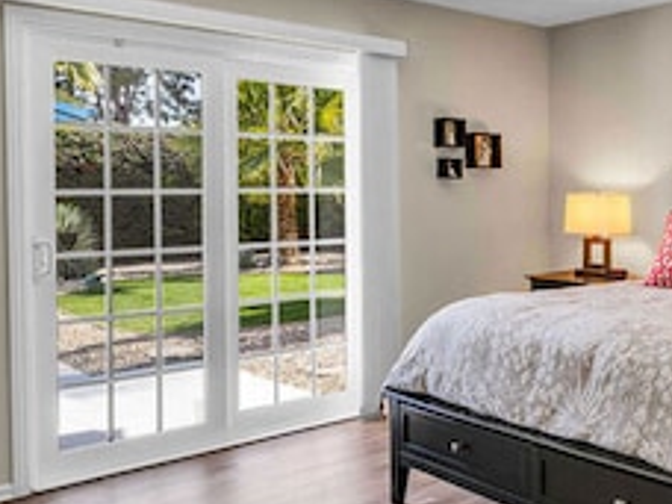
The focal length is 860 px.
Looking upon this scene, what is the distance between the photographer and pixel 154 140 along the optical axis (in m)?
4.20

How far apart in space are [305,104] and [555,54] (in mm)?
1844

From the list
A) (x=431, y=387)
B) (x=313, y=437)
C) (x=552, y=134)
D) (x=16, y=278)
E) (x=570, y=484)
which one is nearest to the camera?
(x=570, y=484)

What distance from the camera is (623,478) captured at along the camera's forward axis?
8.14 ft

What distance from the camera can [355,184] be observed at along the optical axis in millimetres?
4850

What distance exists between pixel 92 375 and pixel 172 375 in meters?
0.36

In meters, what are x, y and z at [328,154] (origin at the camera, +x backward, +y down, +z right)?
(-4.78, -0.54, -0.01)

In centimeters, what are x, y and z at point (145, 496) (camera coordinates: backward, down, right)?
(-386, 101, -74)

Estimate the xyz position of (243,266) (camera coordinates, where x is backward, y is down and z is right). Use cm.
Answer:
(-448, 7, -42)

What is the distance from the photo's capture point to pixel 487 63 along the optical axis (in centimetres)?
521

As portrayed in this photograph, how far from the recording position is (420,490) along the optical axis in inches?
145

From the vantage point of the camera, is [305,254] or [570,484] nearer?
[570,484]

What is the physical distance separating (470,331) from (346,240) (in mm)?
1817

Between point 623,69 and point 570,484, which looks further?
point 623,69

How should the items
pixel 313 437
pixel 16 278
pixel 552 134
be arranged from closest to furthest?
pixel 16 278, pixel 313 437, pixel 552 134

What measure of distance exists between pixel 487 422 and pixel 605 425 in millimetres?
577

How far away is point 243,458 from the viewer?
14.1ft

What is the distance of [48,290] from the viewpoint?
4.00 m

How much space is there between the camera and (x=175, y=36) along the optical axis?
419cm

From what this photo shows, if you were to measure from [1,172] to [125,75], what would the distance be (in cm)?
68

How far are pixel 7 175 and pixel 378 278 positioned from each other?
1.88 metres

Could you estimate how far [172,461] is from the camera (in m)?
4.32

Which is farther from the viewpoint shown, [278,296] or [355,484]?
[278,296]
